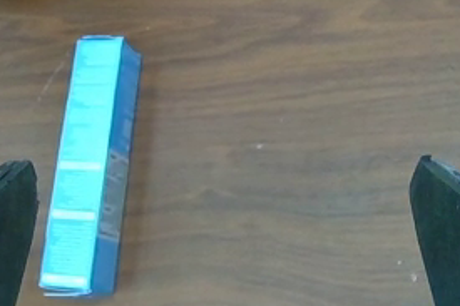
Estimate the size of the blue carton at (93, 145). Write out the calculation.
Real size ≈ 16.0 cm
Edge pixels: (75, 296), (107, 37)
Size in the image = √((107 - 75)² + (296 - 37)²) = 261 px
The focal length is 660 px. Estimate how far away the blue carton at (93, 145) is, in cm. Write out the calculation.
Depth = focal length × real size / size in the image = 660 × 16.0 / 261 = 40.5 cm
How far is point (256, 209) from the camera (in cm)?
40.7
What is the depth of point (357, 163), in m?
0.40
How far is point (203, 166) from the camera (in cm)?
42.4
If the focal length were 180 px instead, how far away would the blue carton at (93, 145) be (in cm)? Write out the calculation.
Depth = focal length × real size / size in the image = 180 × 16.0 / 261 = 11.0 cm
